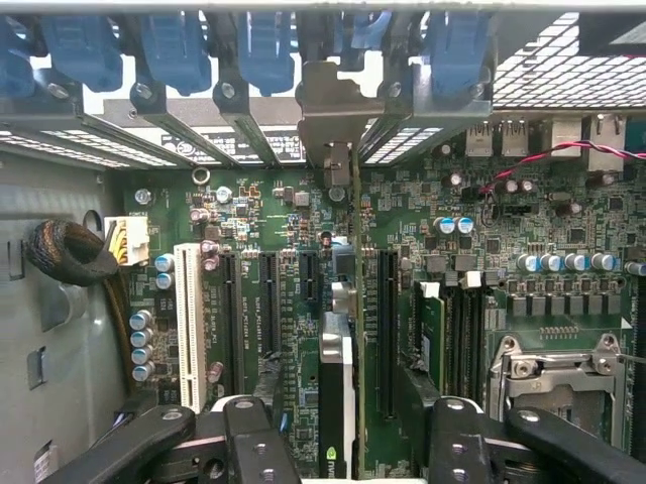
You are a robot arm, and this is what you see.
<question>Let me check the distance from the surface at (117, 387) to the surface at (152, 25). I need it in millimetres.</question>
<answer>~187 millimetres</answer>
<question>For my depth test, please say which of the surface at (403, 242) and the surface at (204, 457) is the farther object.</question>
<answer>The surface at (403, 242)</answer>
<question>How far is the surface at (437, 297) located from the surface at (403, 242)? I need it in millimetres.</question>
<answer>~35 millimetres</answer>
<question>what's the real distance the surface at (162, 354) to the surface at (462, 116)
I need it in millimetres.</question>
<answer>~186 millimetres</answer>
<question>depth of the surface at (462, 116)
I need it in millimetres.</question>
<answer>~100 millimetres</answer>
